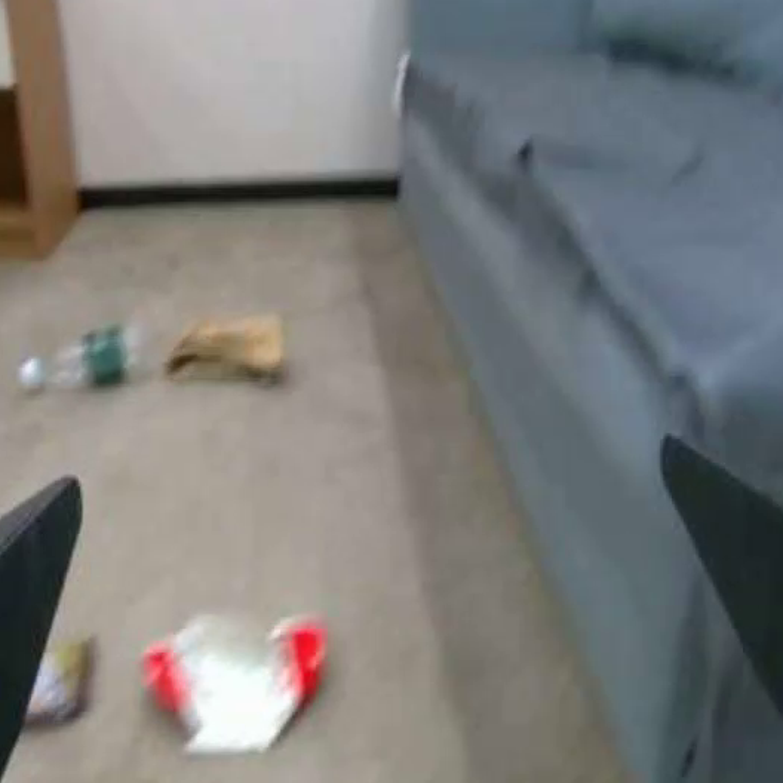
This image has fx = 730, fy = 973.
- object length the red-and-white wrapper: 15 cm
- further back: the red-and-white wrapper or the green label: the green label
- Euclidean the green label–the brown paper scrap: 22 cm
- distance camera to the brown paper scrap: 111 cm
